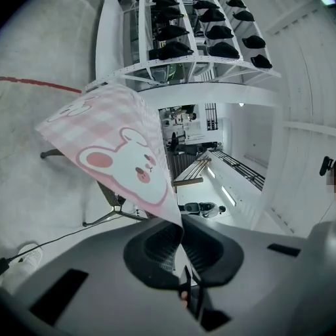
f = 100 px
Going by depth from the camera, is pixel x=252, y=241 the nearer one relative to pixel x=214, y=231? yes
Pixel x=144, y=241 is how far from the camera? about 2.4 inches
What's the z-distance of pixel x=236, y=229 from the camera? about 2.4 inches
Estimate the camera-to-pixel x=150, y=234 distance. about 2.6 inches
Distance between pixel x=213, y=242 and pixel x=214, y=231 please about 0.3 inches
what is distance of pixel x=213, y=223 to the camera about 3.0 inches
